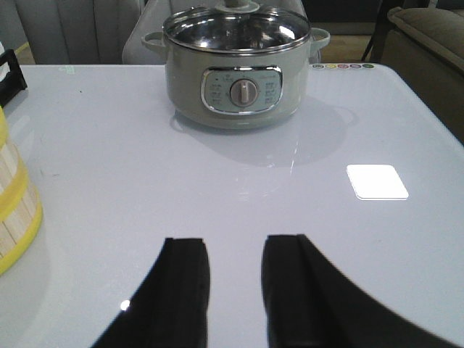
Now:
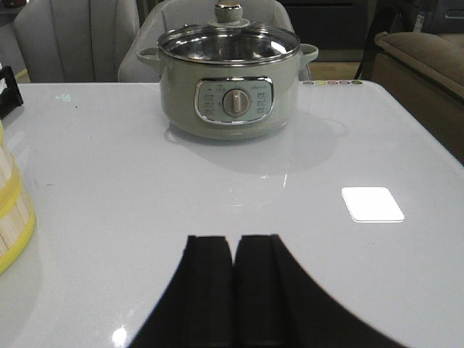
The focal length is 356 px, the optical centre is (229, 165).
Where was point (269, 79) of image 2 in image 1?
[278, 68]
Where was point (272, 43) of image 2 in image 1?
[282, 28]
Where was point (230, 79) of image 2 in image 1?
[238, 69]
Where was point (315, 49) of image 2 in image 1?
[327, 35]
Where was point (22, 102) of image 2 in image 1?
[25, 86]
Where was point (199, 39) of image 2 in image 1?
[206, 21]
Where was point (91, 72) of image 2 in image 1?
[95, 49]
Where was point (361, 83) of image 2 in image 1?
[372, 66]
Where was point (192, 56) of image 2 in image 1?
[198, 43]
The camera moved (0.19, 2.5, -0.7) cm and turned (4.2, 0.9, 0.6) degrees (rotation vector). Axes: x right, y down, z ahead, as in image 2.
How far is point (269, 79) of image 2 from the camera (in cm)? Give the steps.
Same point in image 1: (278, 68)
Lens distortion: small
Without the rotation = (278, 68) rotated by (-4.2, -0.9, -0.6) degrees = (271, 95)
Shift in y = 95 − 79 = 16 px
Pixels from centre = 95 − 165 = -70 px
Depth = (focal length × move down − pixels from centre × move ahead) / shift = (356 × 2.5 − (-70) × (-0.7)) / 16 = (890 − 49) / 16 = 841 / 16 = 52.6 cm
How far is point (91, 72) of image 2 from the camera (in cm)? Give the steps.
Same point in image 1: (95, 49)
Lens distortion: small
Without the rotation = (95, 49) rotated by (-4.2, -0.9, -0.6) degrees = (90, 78)
Shift in y = 78 − 72 = 6 px, too small to triangulate
Estimated depth ≈ 147.6 cm
